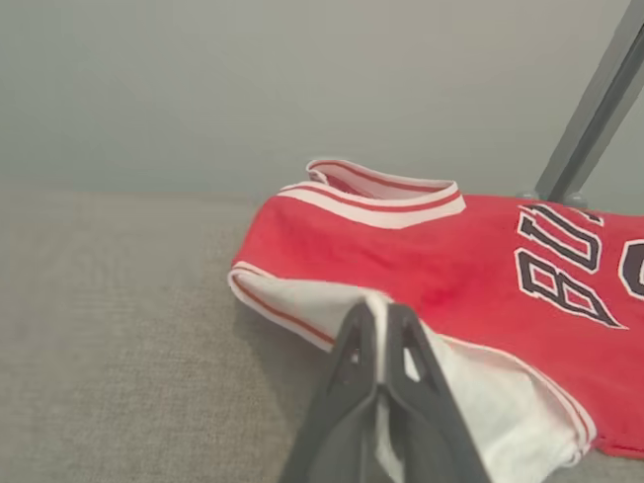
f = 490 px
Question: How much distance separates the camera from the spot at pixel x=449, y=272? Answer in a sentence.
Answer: Its depth is about 210 mm.

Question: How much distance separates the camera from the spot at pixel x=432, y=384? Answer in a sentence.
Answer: Its depth is about 78 mm.

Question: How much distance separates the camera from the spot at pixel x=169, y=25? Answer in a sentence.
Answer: Its depth is about 432 mm.

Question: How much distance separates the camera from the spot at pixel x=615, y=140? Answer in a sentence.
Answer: Its depth is about 545 mm.

